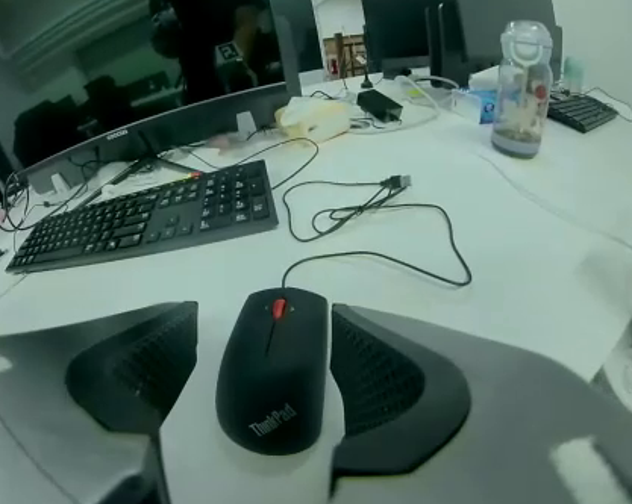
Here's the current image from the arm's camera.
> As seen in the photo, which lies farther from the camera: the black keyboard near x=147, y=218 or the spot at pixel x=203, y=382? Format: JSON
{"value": "black keyboard near x=147, y=218"}
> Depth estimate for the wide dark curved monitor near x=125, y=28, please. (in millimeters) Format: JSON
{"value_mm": 151}
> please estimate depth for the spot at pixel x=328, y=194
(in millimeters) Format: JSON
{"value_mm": 271}
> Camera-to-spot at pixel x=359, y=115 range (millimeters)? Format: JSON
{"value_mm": 449}
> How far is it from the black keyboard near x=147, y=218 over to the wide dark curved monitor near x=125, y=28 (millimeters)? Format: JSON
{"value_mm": 294}
